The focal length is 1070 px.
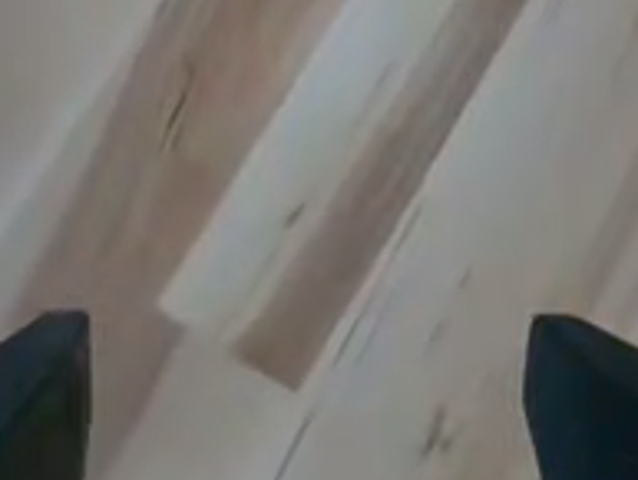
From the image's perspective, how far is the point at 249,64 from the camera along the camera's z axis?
0.972ft

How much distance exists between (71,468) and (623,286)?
23.7cm

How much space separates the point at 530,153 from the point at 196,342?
0.107 metres

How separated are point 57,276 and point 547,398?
19.9cm

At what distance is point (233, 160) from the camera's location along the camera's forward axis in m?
0.293

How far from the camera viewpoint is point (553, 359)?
0.103 m

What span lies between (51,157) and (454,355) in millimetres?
122

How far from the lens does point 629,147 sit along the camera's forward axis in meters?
0.312

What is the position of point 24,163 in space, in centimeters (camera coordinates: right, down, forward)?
(-8.0, -2.1, 28.4)

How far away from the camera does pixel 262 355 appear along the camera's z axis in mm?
289

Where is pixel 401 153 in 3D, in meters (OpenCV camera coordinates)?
(0.022, -0.024, 0.301)

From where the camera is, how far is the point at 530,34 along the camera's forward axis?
12.22 inches

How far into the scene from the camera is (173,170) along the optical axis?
290 mm

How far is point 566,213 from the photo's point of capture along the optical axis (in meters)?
0.307

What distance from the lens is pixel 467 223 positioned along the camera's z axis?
30.2 cm

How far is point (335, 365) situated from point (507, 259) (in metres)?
0.056

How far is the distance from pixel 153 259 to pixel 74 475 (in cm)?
19.2

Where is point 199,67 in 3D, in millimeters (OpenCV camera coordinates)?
(-34, -48, 294)
